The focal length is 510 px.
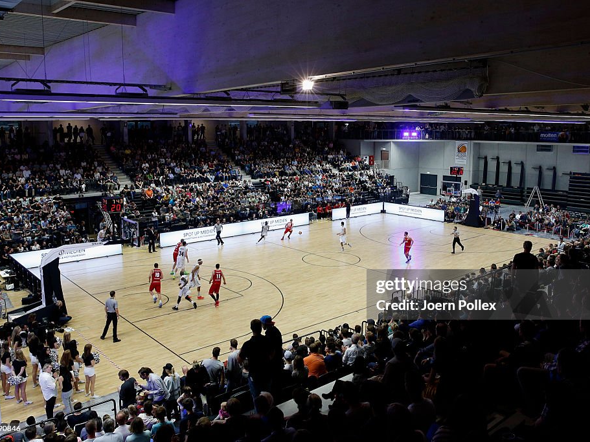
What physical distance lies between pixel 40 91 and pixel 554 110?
1867 cm

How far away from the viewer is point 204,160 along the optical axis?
3753 cm

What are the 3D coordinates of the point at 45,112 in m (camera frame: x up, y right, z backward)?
(3.51, -8.07, -16.45)

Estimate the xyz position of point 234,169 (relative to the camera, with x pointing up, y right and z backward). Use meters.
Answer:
(3.79, -4.50, -37.53)

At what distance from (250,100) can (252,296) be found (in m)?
8.62

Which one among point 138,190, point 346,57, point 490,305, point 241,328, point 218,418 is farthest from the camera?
point 138,190

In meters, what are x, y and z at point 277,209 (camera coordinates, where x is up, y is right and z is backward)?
(0.72, -1.15, -33.27)

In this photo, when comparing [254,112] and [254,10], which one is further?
[254,112]

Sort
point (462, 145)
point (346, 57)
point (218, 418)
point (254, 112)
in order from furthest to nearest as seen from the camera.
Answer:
point (462, 145)
point (254, 112)
point (218, 418)
point (346, 57)

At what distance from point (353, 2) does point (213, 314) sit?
42.4 feet

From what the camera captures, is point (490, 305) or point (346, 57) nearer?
point (346, 57)

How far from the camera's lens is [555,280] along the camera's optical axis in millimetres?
9000

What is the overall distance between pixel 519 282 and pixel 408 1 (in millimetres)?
4904

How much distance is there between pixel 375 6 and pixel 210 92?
3307mm

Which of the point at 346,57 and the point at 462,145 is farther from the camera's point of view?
the point at 462,145

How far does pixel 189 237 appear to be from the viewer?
1095 inches

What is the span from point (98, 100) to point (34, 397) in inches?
271

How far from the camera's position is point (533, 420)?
501cm

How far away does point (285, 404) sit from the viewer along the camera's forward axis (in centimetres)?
663

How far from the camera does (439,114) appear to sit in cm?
2431

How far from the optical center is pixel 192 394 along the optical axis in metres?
8.52

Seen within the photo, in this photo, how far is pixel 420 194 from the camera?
4990 cm

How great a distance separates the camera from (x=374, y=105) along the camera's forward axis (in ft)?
44.0
